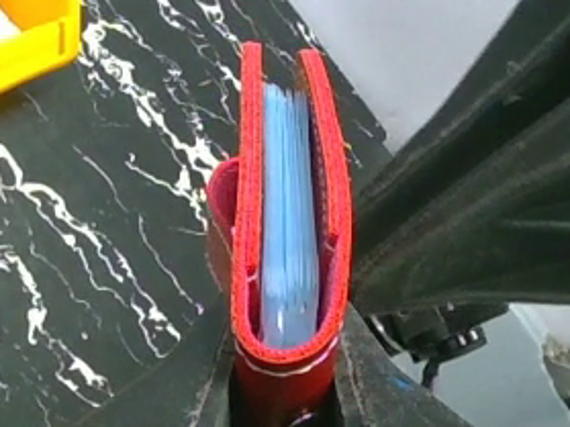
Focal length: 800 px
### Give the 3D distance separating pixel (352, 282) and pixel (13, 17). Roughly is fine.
Approximately 40 centimetres.

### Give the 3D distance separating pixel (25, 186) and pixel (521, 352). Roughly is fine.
Approximately 52 centimetres.

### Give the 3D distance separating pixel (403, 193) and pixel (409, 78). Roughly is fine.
Approximately 62 centimetres.

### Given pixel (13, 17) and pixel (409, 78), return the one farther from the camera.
I think pixel (409, 78).

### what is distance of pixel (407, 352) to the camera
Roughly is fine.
51 centimetres from the camera.

